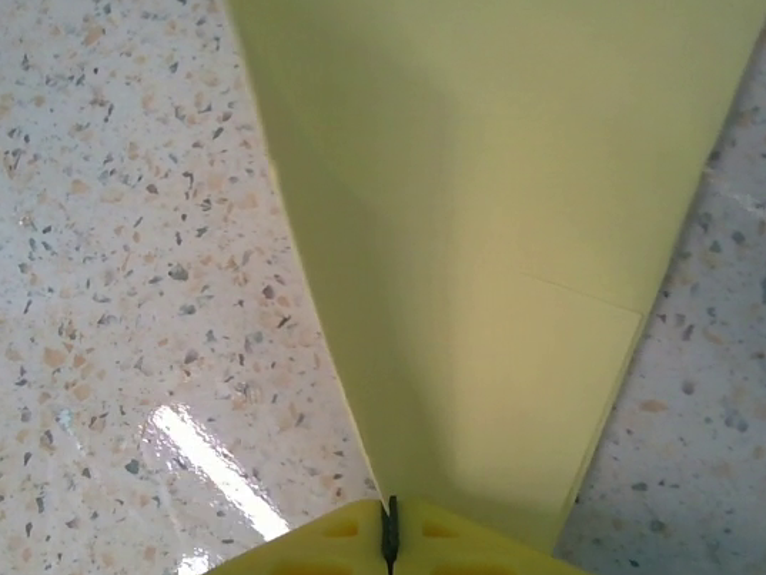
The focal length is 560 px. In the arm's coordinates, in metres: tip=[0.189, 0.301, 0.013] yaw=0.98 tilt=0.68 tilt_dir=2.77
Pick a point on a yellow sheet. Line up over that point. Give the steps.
Yellow sheet: at (491, 141)
Spot straight below the gripper: (398, 528)
Offset right in the image ≈ 0.019 m
Offset up in the image ≈ 0.070 m
Image right, in the arm's axes = (cos(yaw), sin(yaw)) = (cos(0.98), sin(0.98)) = (0.557, 0.830)
Image up, in the arm's axes = (-sin(yaw), cos(yaw)) = (-0.830, 0.557)
Move = offset right × image right + offset up × image up = 0.019 × (0.557, 0.830) + 0.070 × (-0.830, 0.557) = (-0.048, 0.055) m
New position = tip + move = (0.189, 0.301) + (-0.048, 0.055) = (0.141, 0.356) m
Length of the move = √((-0.048)² + 0.055²) = 0.073 m
Lined up before the move (within 0.02 m)? 0.073 ≥ 0.02, so no
